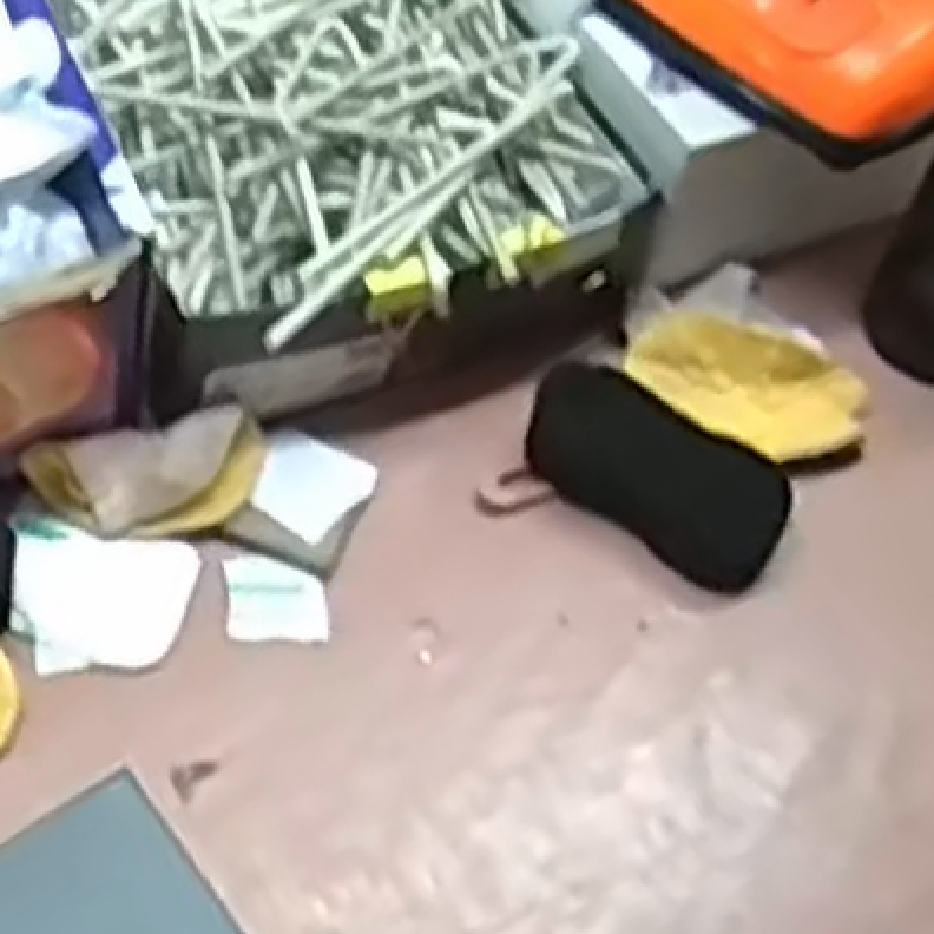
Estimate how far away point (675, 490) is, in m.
0.82
